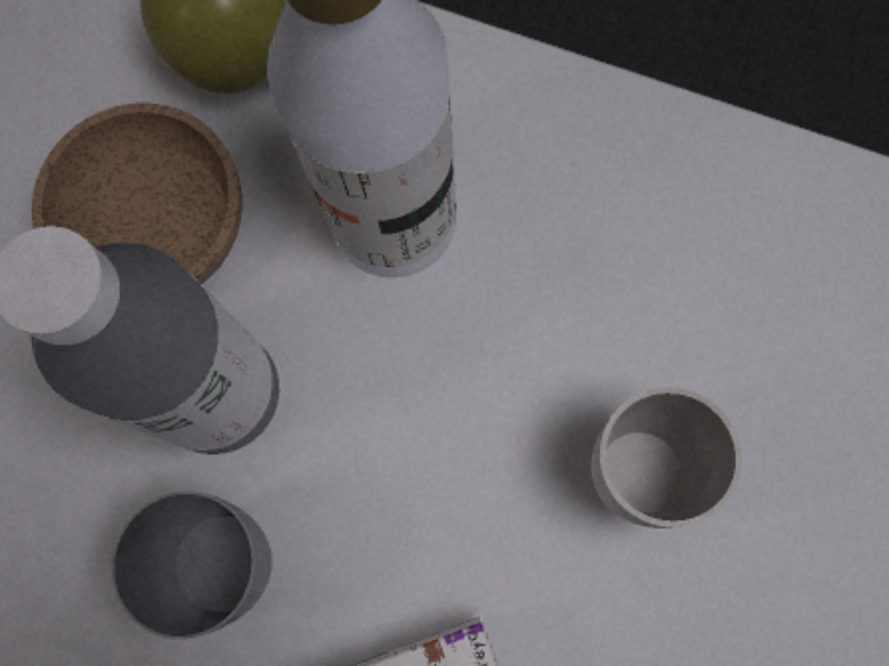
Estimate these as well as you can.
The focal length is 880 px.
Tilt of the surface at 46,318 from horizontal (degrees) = 0°
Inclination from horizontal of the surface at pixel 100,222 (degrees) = 0°
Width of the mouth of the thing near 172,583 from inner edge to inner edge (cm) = 5.1 cm
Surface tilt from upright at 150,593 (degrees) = 6°
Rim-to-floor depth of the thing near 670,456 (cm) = 5.9 cm
